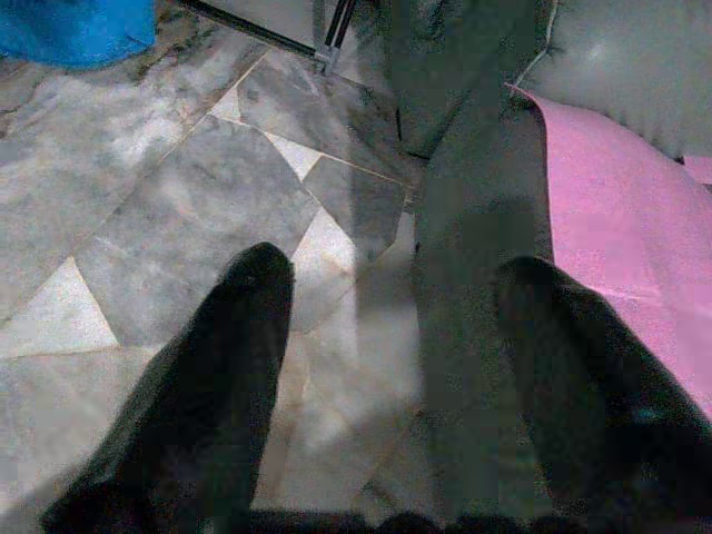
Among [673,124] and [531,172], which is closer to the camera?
[531,172]

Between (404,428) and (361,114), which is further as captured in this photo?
(361,114)

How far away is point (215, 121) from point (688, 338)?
2.909ft

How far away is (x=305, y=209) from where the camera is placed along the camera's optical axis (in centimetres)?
92.1

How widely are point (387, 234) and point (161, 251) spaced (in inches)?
17.85

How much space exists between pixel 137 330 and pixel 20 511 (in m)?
0.255

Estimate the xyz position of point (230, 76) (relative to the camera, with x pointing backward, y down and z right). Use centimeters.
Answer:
(-102.2, -43.0, -28.1)

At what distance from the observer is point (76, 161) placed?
31.20 inches

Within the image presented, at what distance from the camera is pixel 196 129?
3.008 feet

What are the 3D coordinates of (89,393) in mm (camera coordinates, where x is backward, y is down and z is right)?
(-635, 184, -375)

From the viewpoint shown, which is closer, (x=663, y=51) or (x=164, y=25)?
(x=663, y=51)

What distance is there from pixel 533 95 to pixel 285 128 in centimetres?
57.5

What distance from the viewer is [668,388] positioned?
0.061m

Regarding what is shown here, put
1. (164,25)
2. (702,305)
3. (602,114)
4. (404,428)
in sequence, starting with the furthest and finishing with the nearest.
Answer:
(164,25) > (404,428) > (602,114) > (702,305)

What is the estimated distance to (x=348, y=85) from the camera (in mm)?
1163

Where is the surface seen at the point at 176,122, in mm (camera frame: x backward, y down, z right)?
(-906, -286, -360)

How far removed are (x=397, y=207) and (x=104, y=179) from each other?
1.933 ft

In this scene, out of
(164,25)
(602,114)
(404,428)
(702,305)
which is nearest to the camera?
(702,305)

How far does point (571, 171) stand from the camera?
0.539 metres

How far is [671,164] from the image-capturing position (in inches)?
26.38

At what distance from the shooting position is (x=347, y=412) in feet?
2.515

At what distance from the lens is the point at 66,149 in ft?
2.615

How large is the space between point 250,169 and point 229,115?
14.8 centimetres
